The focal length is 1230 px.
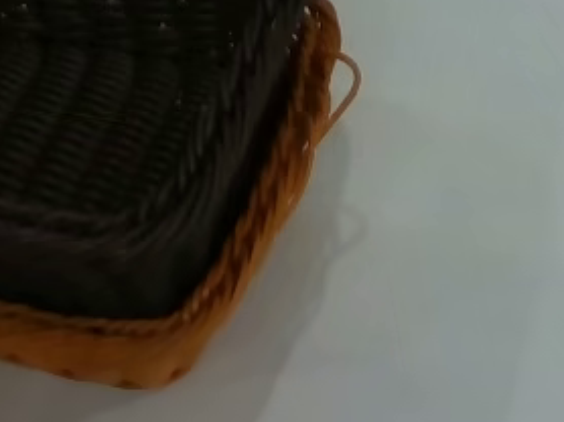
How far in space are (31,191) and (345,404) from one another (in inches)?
6.50

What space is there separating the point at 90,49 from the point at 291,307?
0.521 ft

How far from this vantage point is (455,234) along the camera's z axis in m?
0.565

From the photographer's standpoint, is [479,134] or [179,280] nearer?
[179,280]

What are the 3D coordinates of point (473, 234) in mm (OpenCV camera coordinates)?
(88, 11, 565)

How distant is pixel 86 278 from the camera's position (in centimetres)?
41.7

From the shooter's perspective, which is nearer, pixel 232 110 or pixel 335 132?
pixel 232 110

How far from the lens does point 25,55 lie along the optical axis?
596mm

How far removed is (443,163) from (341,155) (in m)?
0.049

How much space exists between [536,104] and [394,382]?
173 mm

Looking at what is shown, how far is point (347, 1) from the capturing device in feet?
2.141

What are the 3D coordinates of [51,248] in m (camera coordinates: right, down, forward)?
(-0.073, 0.012, 0.398)

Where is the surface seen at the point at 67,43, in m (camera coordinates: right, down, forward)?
(-0.101, -0.079, 0.596)

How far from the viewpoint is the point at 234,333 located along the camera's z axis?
537 millimetres

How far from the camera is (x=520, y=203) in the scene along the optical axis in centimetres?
57.4

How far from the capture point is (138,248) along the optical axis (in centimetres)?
39.0

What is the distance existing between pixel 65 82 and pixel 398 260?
0.175 metres

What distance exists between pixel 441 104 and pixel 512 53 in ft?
0.170

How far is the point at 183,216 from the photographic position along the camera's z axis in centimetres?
39.3

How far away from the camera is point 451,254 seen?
559 millimetres

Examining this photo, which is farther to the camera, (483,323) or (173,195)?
(483,323)
